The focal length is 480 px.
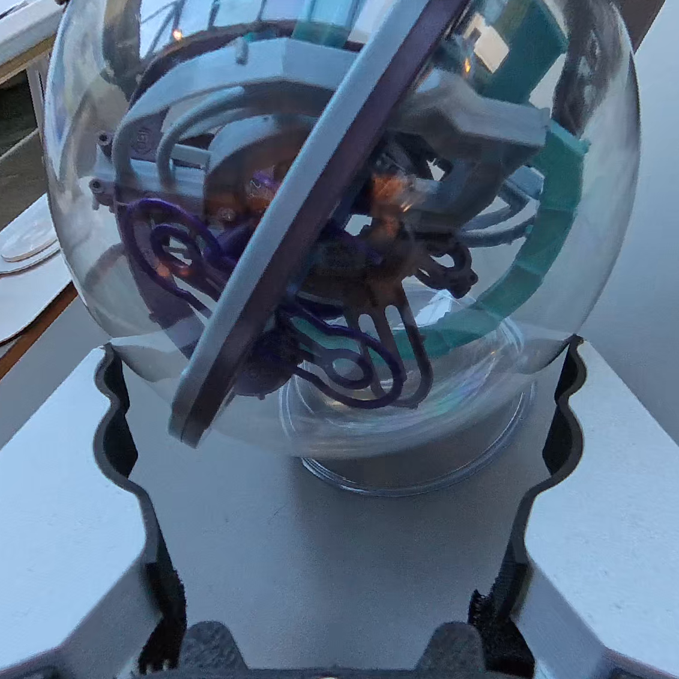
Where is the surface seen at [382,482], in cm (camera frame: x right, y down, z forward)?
(1.7, 5.6, 18.3)

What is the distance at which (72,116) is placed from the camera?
0.300 ft

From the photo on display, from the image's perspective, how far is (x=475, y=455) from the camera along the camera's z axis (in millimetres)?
179

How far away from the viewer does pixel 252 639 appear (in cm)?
15.7

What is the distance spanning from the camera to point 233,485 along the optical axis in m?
0.202

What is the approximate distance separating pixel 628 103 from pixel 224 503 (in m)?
0.185

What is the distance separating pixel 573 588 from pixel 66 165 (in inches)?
4.32

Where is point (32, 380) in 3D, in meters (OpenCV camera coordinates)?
(-0.190, 0.027, 0.301)

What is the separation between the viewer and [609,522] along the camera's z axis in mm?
72

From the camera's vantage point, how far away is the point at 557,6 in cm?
8.5

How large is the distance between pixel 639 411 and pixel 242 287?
0.265 ft

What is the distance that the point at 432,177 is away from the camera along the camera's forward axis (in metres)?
0.080

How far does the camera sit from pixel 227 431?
11.0 centimetres

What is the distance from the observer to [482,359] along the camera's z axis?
0.098 meters

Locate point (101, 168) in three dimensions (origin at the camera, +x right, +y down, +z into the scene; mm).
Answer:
(-42, -30, 88)

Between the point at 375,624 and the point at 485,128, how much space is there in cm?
14.4
